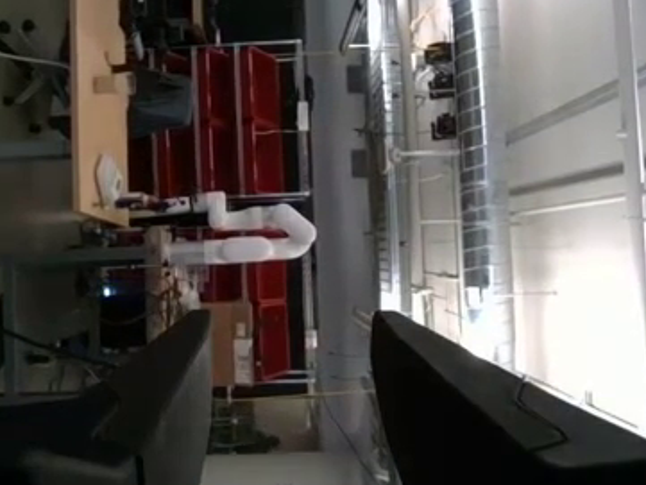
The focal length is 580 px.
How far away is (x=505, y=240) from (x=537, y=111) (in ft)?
2.724

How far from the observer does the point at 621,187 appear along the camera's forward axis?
3.145 meters

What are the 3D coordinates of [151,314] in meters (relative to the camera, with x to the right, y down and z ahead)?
(-0.666, 0.277, 2.175)

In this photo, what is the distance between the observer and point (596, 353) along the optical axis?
3334 mm

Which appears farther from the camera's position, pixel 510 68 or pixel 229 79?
pixel 229 79

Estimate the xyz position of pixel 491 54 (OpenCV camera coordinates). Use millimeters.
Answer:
(1105, -1257, 4025)

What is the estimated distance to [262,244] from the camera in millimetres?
2268

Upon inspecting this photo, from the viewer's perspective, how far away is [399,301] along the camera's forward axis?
15.889 feet

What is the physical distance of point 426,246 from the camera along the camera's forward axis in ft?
16.111

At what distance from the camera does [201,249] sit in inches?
89.57

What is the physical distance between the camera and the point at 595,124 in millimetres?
3332

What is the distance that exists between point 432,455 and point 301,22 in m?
5.411

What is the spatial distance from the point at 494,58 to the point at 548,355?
195.6cm

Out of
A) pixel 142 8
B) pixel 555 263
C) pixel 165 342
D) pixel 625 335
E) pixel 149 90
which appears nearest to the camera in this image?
pixel 165 342

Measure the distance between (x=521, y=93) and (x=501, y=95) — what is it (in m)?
0.121

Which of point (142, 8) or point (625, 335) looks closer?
point (142, 8)

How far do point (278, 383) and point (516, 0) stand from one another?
3.317 meters

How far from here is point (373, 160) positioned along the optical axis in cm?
516.1

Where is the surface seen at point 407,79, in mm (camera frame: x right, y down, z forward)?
(681, -1360, 4946)

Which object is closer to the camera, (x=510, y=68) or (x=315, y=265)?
(x=510, y=68)

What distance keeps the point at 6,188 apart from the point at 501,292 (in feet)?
9.863

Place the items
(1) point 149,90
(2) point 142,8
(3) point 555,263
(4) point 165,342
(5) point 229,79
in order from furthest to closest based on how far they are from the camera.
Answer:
(5) point 229,79 → (3) point 555,263 → (1) point 149,90 → (2) point 142,8 → (4) point 165,342

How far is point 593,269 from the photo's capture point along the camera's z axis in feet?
11.023
